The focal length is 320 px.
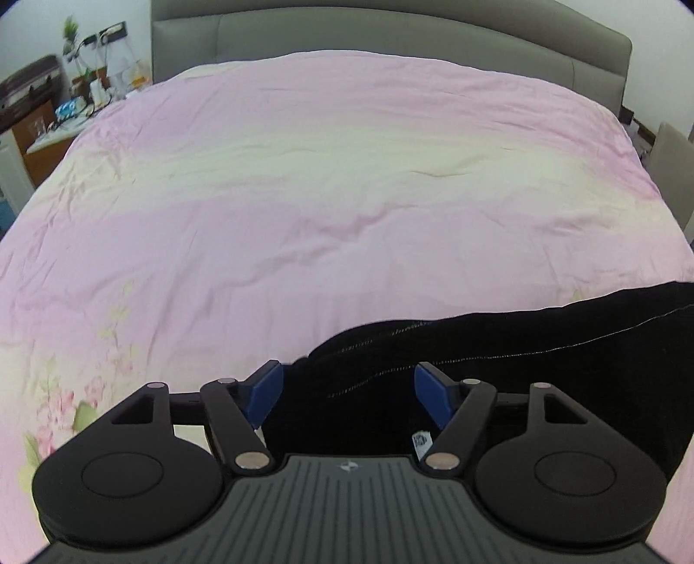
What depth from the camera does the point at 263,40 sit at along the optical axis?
76.3cm

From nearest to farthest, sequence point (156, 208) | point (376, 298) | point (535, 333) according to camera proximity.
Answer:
point (535, 333), point (376, 298), point (156, 208)

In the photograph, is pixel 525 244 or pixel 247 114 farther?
pixel 247 114

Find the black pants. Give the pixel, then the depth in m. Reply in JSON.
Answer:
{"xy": [499, 359], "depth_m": 0.261}

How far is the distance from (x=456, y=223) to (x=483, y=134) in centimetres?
27.5

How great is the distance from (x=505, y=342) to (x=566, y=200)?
362 mm

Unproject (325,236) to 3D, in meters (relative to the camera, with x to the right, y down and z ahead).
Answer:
(-0.027, -0.062, 0.386)

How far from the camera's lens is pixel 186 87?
57.4 centimetres

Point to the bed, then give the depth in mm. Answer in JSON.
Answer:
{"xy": [347, 195], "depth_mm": 435}

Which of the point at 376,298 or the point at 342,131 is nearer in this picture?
the point at 376,298

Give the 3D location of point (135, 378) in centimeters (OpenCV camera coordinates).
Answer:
(-20.6, 8.9, 25.6)

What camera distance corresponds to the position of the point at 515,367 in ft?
0.844

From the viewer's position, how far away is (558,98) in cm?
62.0

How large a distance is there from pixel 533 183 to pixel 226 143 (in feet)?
1.786

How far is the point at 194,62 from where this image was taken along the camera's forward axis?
801mm

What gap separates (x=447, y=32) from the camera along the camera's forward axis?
2.355 ft

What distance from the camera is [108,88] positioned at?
0.910m

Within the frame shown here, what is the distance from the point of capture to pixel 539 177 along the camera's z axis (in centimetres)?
48.0

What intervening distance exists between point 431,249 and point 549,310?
6.27 inches
